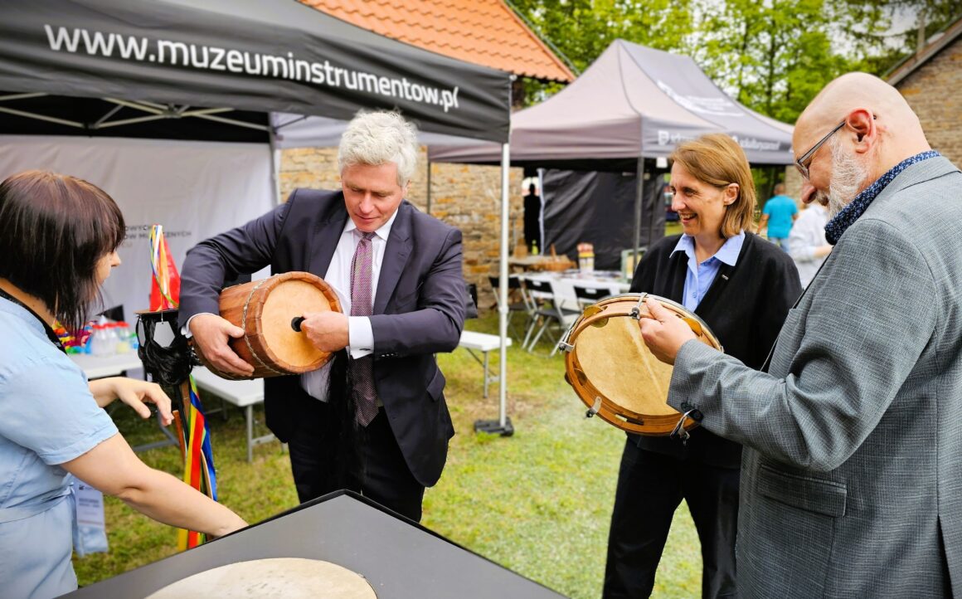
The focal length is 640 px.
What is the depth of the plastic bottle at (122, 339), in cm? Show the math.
Endpoints: (121, 321), (124, 353)
Real span ≈ 21.8 cm
Span in the image = √((124 - 121)² + (353 - 321)²) = 32 px
Distance = focal length × real span / span in the image = 640 × 21.8 / 32 = 436.0 cm
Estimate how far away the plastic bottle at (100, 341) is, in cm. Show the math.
Endpoints: (98, 324), (98, 355)
Real span ≈ 20.3 cm
Span in the image = 355 - 324 = 31 px
Distance = focal length × real span / span in the image = 640 × 20.3 / 31 = 419.1 cm
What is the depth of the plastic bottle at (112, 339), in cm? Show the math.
Endpoints: (113, 322), (111, 353)
Real span ≈ 21.4 cm
Span in the image = √((113 - 111)² + (353 - 322)²) = 31 px
Distance = focal length × real span / span in the image = 640 × 21.4 / 31 = 441.8 cm
